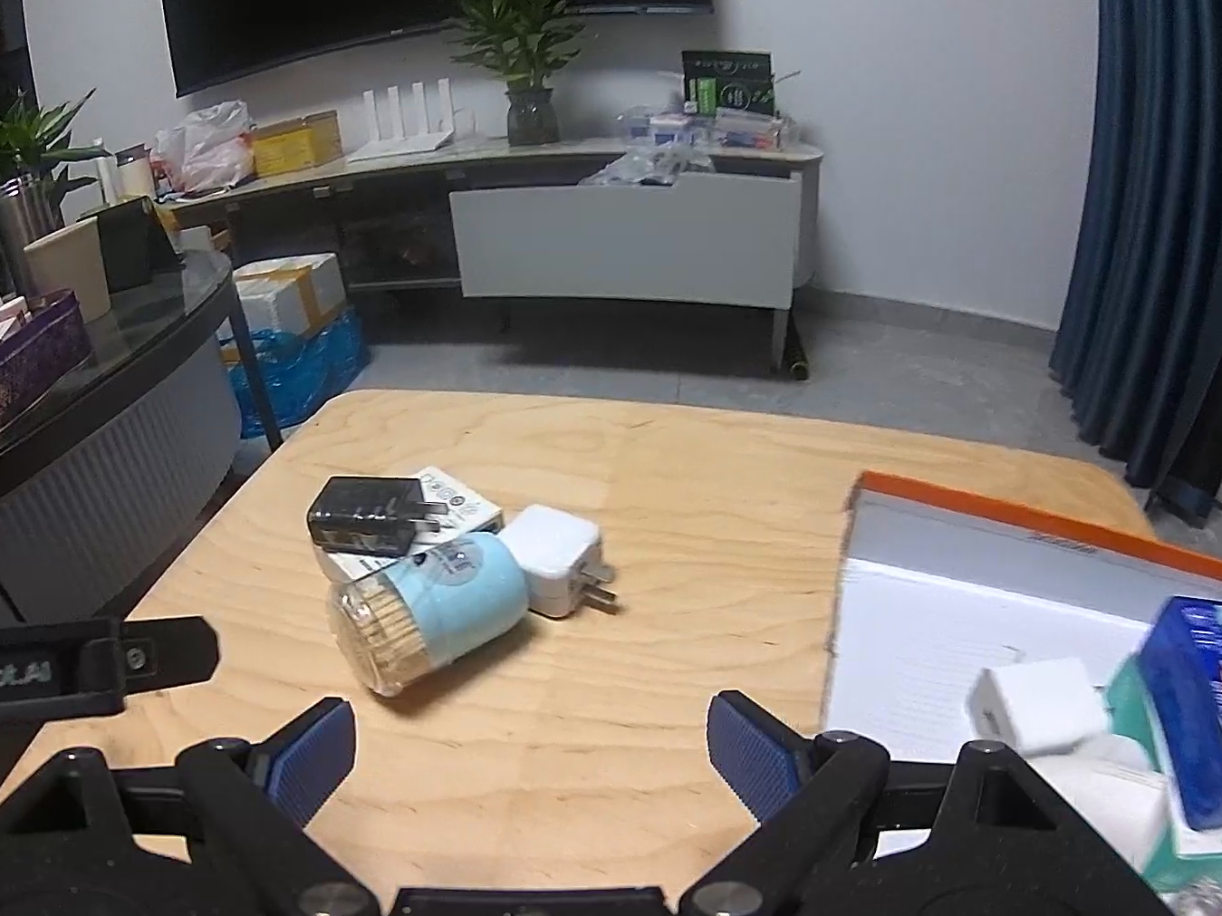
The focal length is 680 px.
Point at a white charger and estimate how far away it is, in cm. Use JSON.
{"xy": [558, 551], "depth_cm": 27.3}
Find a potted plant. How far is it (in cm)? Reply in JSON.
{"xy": [517, 32], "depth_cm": 96.8}
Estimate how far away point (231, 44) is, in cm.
117.4
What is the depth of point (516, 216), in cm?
101.3
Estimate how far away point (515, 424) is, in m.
0.408
